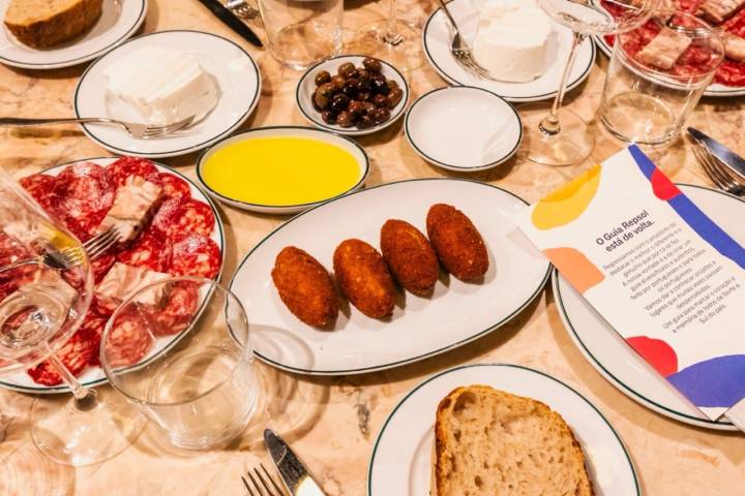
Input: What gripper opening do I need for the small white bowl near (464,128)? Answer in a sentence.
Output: I'd estimate 0.117 metres.
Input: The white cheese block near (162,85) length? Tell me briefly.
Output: Approximately 0.115 metres.
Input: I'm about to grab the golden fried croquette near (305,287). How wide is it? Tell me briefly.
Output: Maybe 0.044 metres.
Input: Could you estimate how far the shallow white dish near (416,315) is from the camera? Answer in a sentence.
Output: The camera is 0.817 metres from the shallow white dish near (416,315).
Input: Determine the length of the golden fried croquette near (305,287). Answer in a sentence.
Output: It comes to about 0.073 metres.
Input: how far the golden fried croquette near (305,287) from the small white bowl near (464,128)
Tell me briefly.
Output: approx 0.271 metres
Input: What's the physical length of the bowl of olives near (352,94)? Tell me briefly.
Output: Around 0.111 metres, longest side.
